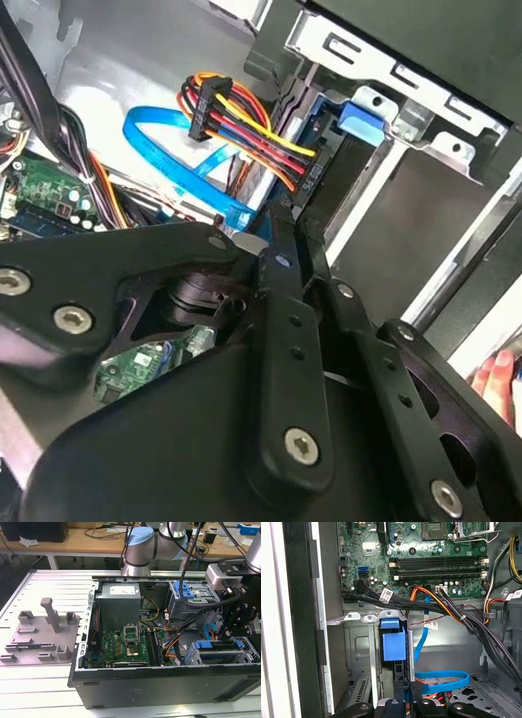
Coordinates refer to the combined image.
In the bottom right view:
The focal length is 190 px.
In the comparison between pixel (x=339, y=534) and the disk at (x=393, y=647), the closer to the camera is the disk at (x=393, y=647).
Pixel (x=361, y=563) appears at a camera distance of 30.4 cm.
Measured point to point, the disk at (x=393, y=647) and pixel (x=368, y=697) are 12.2 cm apart.
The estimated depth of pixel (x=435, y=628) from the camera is 27.1 cm.
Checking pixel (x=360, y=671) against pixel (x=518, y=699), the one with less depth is pixel (x=518, y=699).
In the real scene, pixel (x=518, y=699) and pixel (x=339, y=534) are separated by 35.8 cm, point to point.
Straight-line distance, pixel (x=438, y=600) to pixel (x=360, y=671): 18.4 cm.
